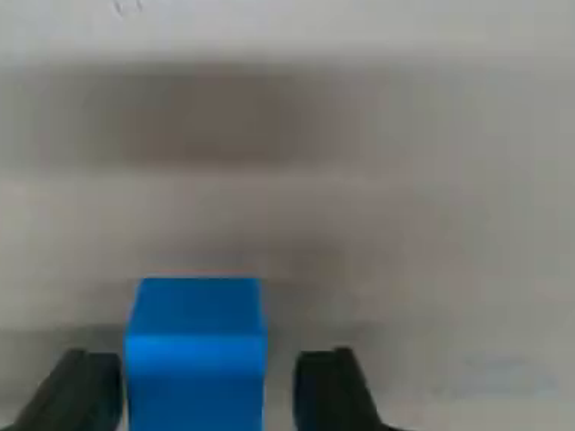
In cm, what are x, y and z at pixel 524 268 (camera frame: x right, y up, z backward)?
(7.2, -1.6, -18.4)

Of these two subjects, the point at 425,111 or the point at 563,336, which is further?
the point at 563,336

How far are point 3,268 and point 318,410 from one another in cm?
10.3

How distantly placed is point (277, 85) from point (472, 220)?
0.070m

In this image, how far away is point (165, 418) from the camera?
14.4 centimetres

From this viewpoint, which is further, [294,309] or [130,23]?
[294,309]

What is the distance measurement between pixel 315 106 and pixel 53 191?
76 mm

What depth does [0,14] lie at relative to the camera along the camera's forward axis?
14.2 centimetres

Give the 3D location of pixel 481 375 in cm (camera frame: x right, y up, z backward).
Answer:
(6.2, -5.1, -19.5)

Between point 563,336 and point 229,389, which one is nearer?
point 229,389

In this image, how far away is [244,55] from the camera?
0.501 ft

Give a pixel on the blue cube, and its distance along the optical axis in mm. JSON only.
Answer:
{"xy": [194, 362], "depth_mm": 140}

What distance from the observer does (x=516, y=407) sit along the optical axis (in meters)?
0.200

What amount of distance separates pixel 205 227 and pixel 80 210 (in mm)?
35

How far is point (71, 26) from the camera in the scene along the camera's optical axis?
14.5 cm

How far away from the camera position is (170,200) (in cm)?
16.4

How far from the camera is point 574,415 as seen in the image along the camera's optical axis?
204 mm

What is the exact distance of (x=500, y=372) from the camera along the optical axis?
195 millimetres
